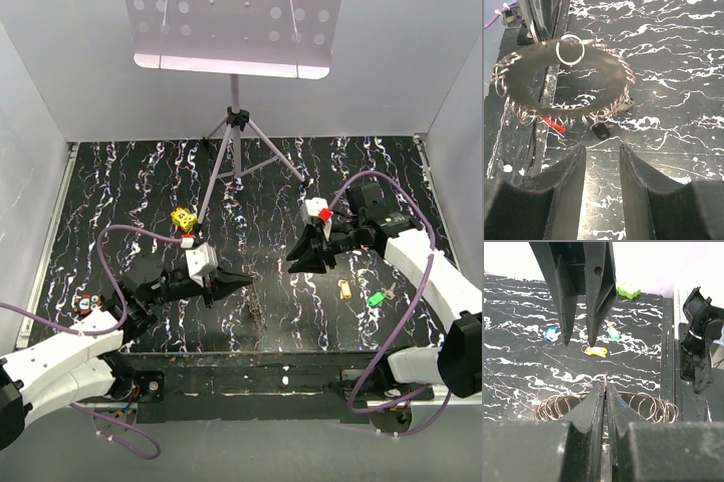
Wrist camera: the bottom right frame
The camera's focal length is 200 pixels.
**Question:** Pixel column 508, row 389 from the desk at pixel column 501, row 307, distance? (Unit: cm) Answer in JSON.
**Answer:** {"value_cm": 32}

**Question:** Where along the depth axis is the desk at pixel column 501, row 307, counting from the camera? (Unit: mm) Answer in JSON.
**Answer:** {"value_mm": 604}

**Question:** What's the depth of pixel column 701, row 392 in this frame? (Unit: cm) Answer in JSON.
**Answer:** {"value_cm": 41}

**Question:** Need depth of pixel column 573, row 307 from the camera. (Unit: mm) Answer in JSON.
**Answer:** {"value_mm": 248}

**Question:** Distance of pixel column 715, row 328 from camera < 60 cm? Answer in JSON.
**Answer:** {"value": true}

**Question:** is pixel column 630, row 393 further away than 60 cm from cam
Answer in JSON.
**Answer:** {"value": false}

